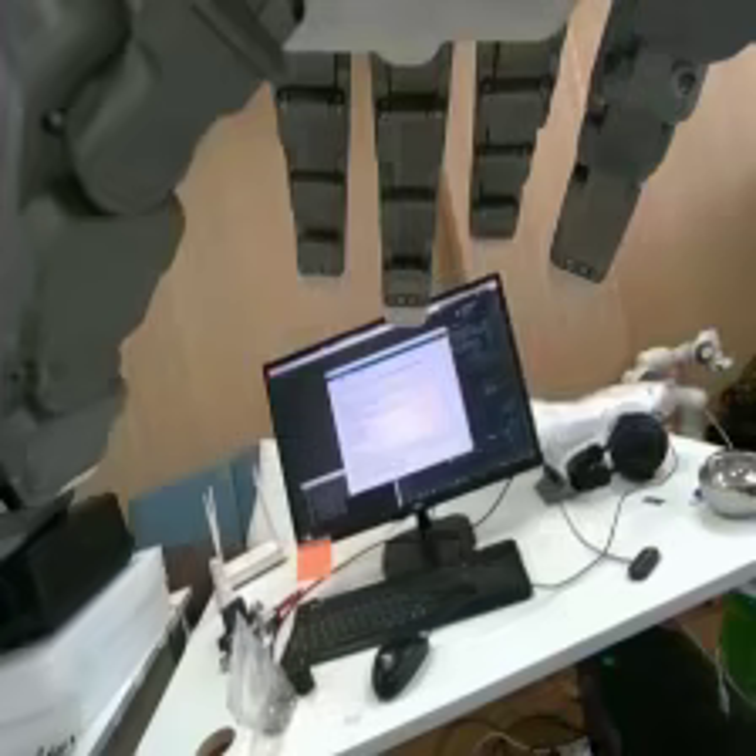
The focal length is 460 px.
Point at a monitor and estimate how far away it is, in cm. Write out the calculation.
Position in the image: (376, 423)
Opposite edges: (282, 464), (517, 370)
Apparent size = √((517 − 282)² + (464 − 370)²) = 253 px
True size ≈ 52.5 cm
Distance = focal length × true size / apparent size = 460 × 52.5 / 253 = 95.5 cm
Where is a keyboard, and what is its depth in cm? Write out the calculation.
Position in the image: (491, 578)
Opposite edges: (291, 640), (523, 568)
Apparent size = √((523 − 291)² + (640 − 568)²) = 243 px
True size ≈ 42.9 cm
Distance = focal length × true size / apparent size = 460 × 42.9 / 243 = 81.2 cm
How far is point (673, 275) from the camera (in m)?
2.779
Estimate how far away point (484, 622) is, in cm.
73.8
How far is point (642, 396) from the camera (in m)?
1.118
